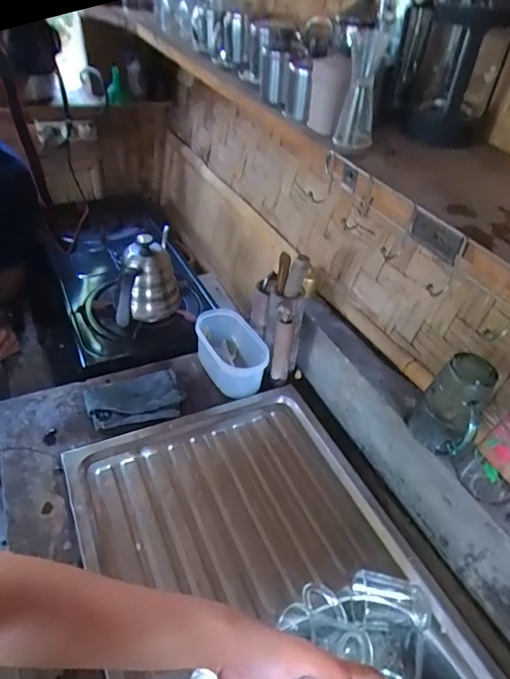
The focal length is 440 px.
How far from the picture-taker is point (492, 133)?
0.535 meters

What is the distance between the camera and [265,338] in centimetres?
83.5

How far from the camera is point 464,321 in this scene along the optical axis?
624mm

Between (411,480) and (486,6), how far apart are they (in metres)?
0.574

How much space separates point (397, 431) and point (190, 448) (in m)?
0.321

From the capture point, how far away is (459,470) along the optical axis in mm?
581

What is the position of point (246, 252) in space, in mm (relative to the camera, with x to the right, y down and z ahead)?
(-19, -211, 1067)

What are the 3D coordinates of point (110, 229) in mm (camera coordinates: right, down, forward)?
(-398, -303, 1214)

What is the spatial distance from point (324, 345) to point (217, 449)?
9.90 inches

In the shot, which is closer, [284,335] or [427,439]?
[427,439]

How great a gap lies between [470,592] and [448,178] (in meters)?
0.516

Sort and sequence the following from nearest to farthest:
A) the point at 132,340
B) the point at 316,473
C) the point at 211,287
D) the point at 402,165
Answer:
the point at 402,165 < the point at 316,473 < the point at 132,340 < the point at 211,287

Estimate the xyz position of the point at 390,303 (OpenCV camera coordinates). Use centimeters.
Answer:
(22.3, -6.0, 72.5)

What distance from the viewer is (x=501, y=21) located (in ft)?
1.457

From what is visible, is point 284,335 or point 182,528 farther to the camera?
point 284,335

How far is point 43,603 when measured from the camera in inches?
13.01

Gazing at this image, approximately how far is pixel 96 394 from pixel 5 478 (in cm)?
18.0

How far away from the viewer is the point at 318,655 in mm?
300

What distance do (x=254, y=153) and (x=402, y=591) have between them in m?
0.889

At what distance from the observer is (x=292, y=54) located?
1.884ft

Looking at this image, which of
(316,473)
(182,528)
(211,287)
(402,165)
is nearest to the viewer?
(402,165)

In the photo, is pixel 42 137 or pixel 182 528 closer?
pixel 182 528

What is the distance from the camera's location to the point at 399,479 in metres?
0.658
